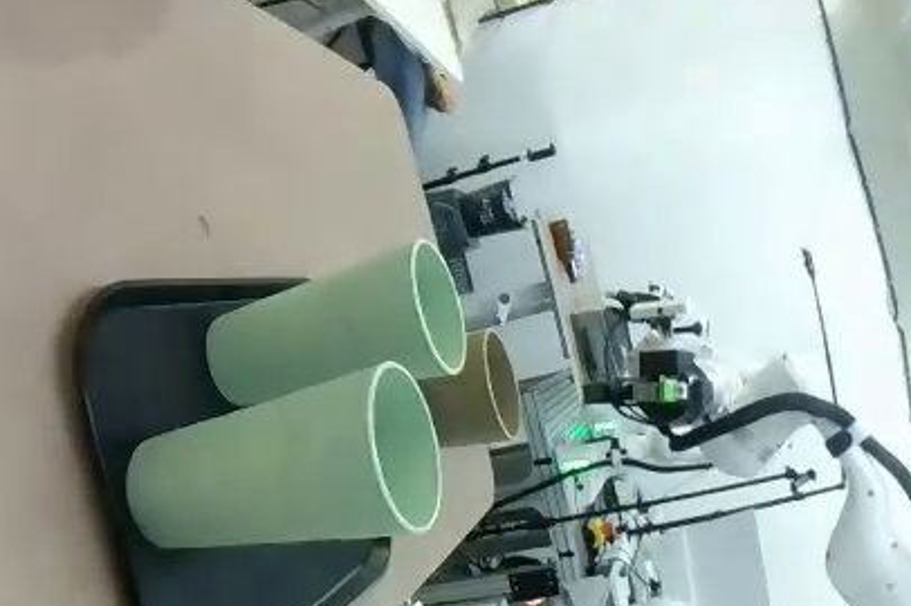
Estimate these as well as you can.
required jaw opening for the mint cup at (x=333, y=458):
7.0cm.
length of the mint cup at (x=333, y=458):
16.8cm.
measured depth of the mint cup at (x=333, y=458):
37.3cm.
